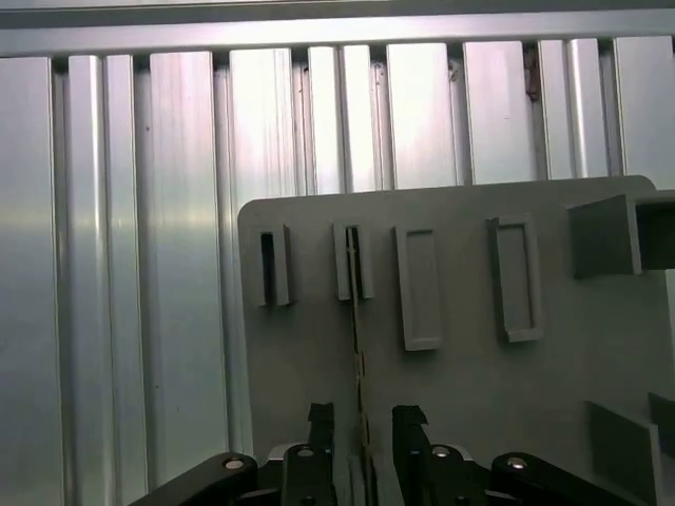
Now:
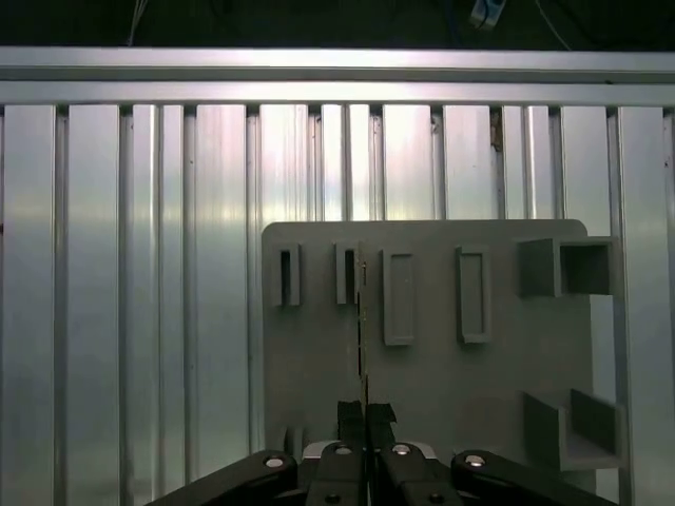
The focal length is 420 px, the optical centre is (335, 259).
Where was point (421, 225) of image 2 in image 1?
[443, 192]
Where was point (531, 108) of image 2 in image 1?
[575, 42]
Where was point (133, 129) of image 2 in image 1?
[69, 87]
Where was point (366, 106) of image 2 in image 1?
[365, 48]
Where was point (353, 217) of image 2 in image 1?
[355, 190]
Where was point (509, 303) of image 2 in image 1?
[562, 289]
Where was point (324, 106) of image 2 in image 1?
[311, 50]
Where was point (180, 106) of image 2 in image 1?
[129, 57]
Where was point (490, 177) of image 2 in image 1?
[527, 131]
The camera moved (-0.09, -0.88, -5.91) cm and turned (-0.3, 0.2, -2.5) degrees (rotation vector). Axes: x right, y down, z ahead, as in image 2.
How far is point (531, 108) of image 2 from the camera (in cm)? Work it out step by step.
Match in image 1: (575, 42)
Lens distortion: small
Without the rotation = (575, 42) rotated by (0.3, -0.2, 2.5) degrees = (583, 50)
Parallax in y = 50 - 108 = -58 px
Pixels from centre = 50 - 259 = -209 px
Depth = (focal length * move down - pixels from centre * move ahead) / parallax = (420 * (-0.88) - (-209) * (-5.91)) / (-58) = (-369.6 - 1235.19) / (-58) = -1604.79 / (-58) = 27.7 cm
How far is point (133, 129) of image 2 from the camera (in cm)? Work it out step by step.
Match in image 1: (69, 87)
Lens distortion: small
Without the rotation = (69, 87) rotated by (0.3, -0.2, 2.5) degrees = (74, 73)
Parallax in x = 74 - 133 = -59 px
Pixels from centre = 74 - 335 = -261 px
Depth = (focal length * move right - pixels from centre * move ahead) / parallax = (420 * (-0.09) - (-261) * (-5.91)) / (-59) = (-37.8 - 1542.51) / (-59) = -1580.31 / (-59) = 26.8 cm
